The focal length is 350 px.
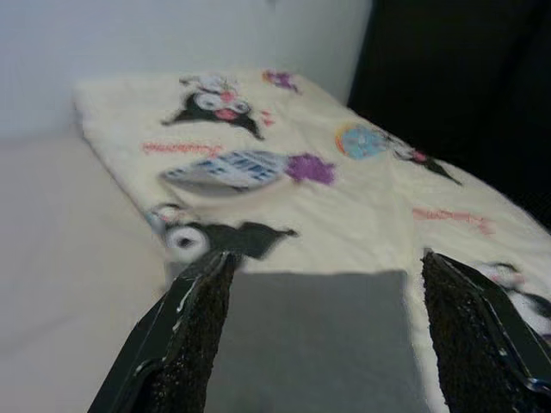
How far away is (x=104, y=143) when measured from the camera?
2.300 feet

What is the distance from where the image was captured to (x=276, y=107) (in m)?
0.88

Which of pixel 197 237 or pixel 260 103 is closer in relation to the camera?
pixel 197 237

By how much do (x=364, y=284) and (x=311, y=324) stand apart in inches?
3.56

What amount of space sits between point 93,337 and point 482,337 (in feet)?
1.50

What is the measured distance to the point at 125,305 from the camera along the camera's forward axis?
1.500 ft

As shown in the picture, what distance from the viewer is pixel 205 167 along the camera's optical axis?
0.64 metres

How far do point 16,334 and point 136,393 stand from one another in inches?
18.37

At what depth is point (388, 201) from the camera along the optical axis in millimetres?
655

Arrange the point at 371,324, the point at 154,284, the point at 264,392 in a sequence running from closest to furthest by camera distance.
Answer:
the point at 264,392 < the point at 371,324 < the point at 154,284

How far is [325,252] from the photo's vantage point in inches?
20.58

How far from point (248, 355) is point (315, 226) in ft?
0.94

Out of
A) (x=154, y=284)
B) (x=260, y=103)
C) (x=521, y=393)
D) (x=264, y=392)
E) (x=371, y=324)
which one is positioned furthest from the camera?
(x=260, y=103)

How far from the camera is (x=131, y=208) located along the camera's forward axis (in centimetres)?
58.9

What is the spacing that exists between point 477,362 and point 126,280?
486 mm

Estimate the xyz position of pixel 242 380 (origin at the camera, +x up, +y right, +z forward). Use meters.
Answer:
(-0.146, -0.030, 0.293)

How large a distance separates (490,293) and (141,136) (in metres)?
0.73

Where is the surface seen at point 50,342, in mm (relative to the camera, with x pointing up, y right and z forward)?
(-160, -268, 410)

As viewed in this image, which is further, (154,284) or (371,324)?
(154,284)

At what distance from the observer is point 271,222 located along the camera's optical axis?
1.829ft

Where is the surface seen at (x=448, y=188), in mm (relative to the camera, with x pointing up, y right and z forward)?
(37, 359, 738)

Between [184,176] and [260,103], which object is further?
[260,103]

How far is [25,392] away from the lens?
0.37 metres
